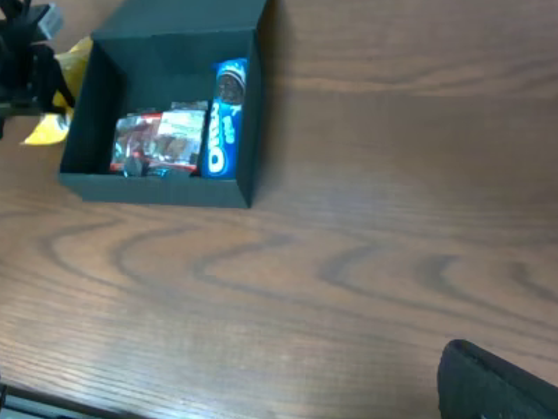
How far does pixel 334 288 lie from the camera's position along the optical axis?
464 mm

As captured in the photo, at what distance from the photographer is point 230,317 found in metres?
0.46

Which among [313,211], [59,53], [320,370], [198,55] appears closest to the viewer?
[320,370]

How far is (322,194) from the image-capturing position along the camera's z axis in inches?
19.67

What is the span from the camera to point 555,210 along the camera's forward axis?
47.1cm

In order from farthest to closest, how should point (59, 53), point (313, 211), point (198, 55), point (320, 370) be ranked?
point (59, 53), point (198, 55), point (313, 211), point (320, 370)

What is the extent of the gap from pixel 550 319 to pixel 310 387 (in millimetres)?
221

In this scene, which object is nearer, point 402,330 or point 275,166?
point 402,330

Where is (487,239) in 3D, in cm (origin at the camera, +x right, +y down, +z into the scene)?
(19.8, 2.9, 46.7)

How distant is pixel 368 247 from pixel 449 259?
0.07m

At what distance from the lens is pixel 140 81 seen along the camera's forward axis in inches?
22.66

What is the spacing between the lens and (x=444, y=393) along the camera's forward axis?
0.323 ft

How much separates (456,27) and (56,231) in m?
0.53

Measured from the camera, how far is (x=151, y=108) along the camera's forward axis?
1.842 feet

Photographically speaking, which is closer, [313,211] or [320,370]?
[320,370]

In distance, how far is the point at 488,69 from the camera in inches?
20.96

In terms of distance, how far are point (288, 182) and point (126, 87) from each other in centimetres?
25.6

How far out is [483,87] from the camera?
52.6 centimetres

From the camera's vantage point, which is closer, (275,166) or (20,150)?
(275,166)

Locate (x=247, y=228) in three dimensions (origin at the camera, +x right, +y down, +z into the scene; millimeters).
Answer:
(-35, 20, 494)

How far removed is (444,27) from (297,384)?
0.43 m

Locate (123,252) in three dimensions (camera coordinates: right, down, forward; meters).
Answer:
(-0.178, 0.049, 0.498)

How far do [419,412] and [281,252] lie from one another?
19.2 centimetres
